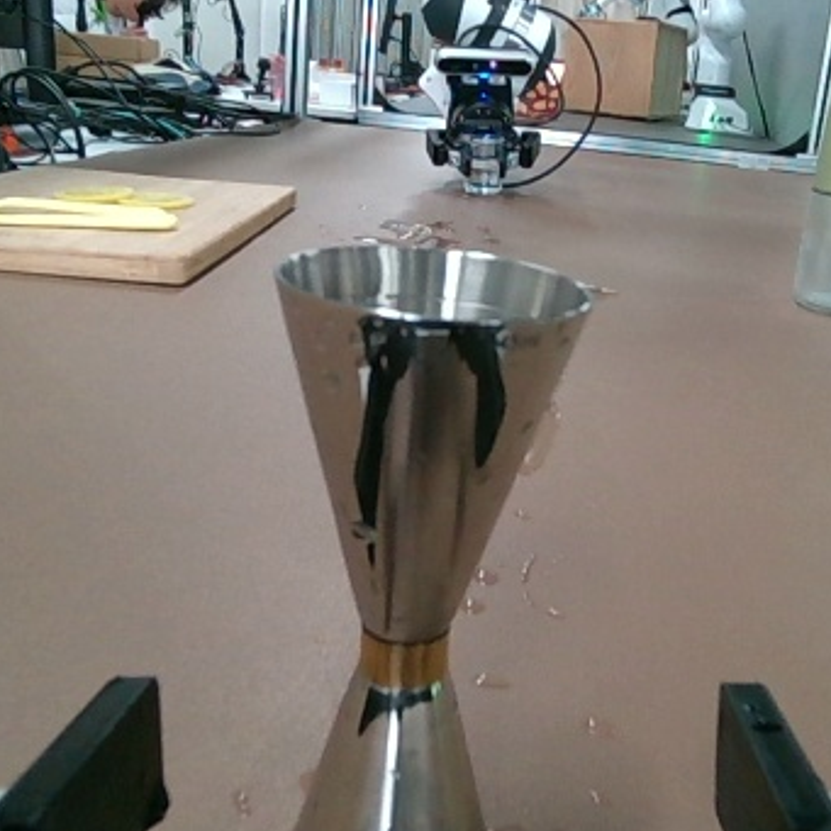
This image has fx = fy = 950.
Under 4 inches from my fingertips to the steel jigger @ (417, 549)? Yes
